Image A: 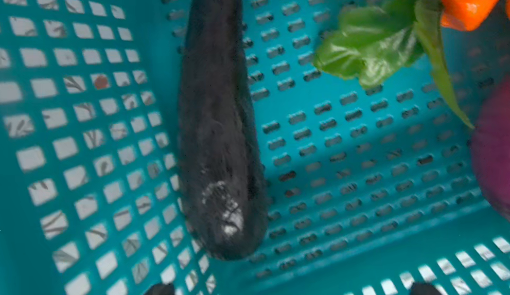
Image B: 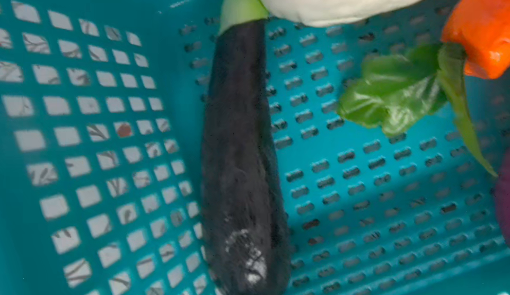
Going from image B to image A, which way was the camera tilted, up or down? Down.
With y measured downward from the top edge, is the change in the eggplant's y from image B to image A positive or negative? Negative.
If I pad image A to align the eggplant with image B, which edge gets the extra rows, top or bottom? Top.
